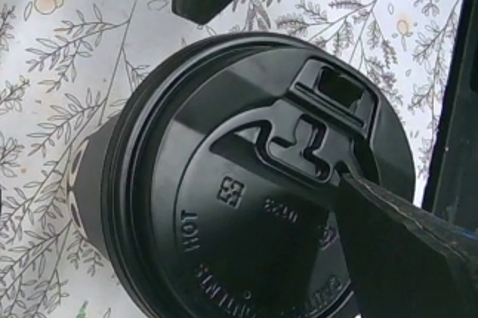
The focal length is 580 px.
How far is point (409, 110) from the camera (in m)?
0.347
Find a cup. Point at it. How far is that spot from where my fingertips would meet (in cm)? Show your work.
Where the fingertips would meet: pixel (168, 188), depth ~ 14.9 cm
Cup: pixel (203, 187), depth ~ 14.4 cm
Ahead = object depth - fingertip depth = 14.4 - 14.9 = -0.5 cm
Right of the fingertips ~ 0.9 cm
Down from the fingertips ~ -0.1 cm
Distance = sqrt(ahead**2 + right**2 + down**2) = sqrt((-0.5)**2 + 0.9**2 + (-0.1)**2) = 1.0 cm
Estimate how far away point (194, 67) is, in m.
0.151
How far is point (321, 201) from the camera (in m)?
0.156
